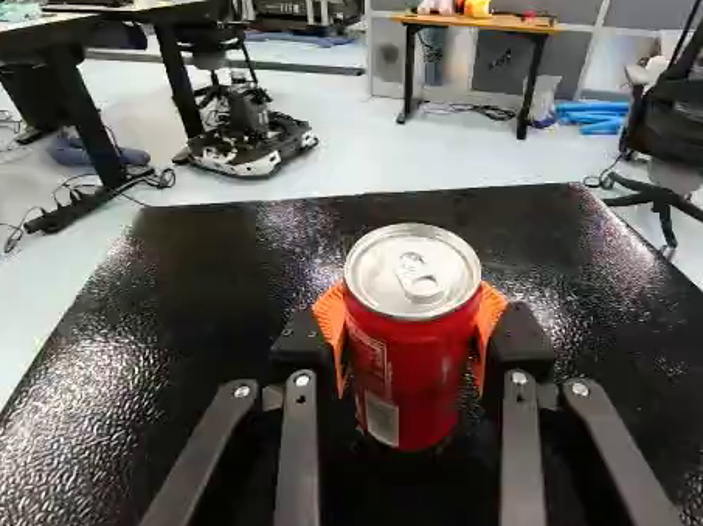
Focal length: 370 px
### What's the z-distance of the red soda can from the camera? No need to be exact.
Somewhere near 5 inches.

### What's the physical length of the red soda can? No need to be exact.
4 inches, roughly.

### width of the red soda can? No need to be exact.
About 2 inches across.

